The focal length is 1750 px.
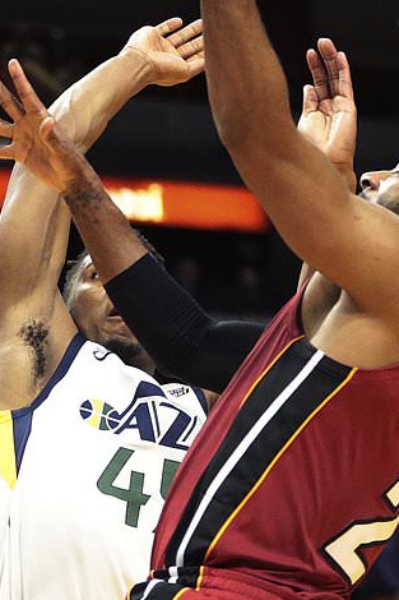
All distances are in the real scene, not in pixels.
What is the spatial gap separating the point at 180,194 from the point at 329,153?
1534cm

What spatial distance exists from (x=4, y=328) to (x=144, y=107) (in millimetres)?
15986

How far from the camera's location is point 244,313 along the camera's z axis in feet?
55.1

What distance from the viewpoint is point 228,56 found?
3184 millimetres

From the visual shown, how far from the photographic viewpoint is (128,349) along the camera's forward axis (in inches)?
188

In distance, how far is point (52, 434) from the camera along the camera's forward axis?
13.9 ft

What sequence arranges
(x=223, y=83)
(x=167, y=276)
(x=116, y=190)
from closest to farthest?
(x=223, y=83) < (x=167, y=276) < (x=116, y=190)

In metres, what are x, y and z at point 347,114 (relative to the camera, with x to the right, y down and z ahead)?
(0.36, -0.45, 4.29)

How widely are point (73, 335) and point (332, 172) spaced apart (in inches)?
52.4

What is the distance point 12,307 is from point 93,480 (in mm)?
498

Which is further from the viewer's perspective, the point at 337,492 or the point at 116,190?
the point at 116,190

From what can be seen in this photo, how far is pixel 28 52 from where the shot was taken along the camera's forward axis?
61.3 feet

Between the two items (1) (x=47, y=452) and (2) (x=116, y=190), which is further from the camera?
(2) (x=116, y=190)

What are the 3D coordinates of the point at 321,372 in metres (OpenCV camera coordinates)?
(0.23, 0.14, 3.35)

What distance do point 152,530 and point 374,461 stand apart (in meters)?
0.99

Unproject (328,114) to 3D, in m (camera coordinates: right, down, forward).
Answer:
(0.32, -0.46, 4.36)

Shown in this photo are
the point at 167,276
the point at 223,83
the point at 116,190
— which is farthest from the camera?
the point at 116,190

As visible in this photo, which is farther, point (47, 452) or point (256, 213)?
point (256, 213)

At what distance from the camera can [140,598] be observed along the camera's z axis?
3.31 metres

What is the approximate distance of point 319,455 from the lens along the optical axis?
3351 millimetres

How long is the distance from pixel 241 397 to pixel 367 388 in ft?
0.88

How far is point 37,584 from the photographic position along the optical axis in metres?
4.15

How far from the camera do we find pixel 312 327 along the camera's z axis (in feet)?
11.3
